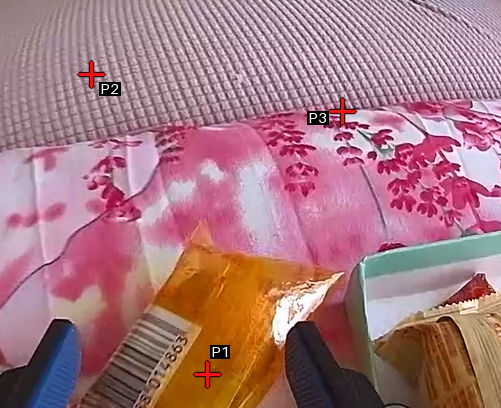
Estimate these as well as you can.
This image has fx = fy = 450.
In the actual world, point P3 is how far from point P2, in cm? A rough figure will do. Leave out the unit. 17
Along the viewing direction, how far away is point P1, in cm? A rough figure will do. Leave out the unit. 11
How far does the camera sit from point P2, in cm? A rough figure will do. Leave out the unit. 29
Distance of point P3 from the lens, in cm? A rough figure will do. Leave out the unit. 27
